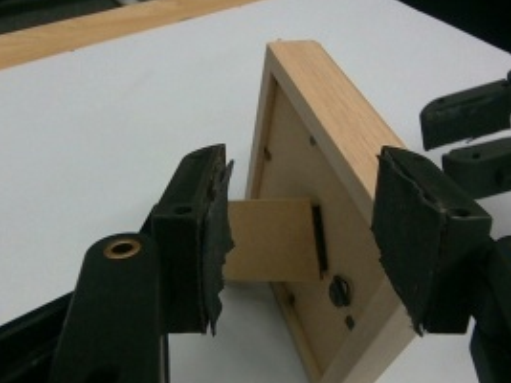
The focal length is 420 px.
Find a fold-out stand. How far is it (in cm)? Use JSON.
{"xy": [270, 242], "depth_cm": 18.2}
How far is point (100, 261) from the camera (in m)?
0.07
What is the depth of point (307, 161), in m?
0.18
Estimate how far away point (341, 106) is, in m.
0.16
